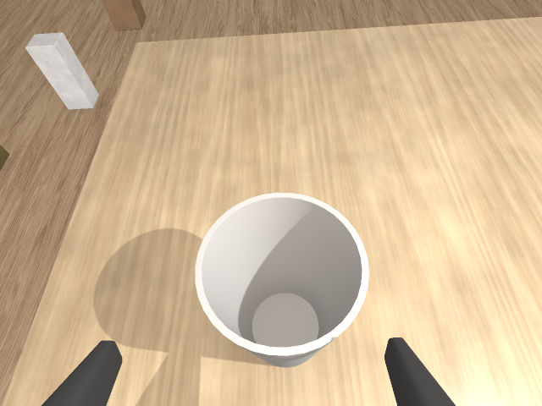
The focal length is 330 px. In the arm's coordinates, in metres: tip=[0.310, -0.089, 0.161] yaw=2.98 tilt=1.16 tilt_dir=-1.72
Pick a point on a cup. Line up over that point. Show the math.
Cup: pixel (282, 276)
Going straight down, the gripper lands at: (271, 387)
Gap right in the picture ≈ 0.010 m
Gap up in the picture ≈ 0.065 m
Picture right, in the arm's axes = (cos(yaw), sin(yaw)) = (cos(2.98), sin(2.98)) = (-0.987, 0.161)
Picture up, in the arm's axes = (-sin(yaw), cos(yaw)) = (-0.161, -0.987)
Move = gap right × picture right + gap up × picture up = 0.010 × (-0.987, 0.161) + 0.065 × (-0.161, -0.987) = (-0.020, -0.063) m
New position = tip + move = (0.310, -0.089) + (-0.020, -0.063) = (0.290, -0.152) m
Distance to move = √((-0.020)² + (-0.063)²) = 0.066 m
Lined up to begin with (within 0.02 m)? 0.066 ≥ 0.02, so no
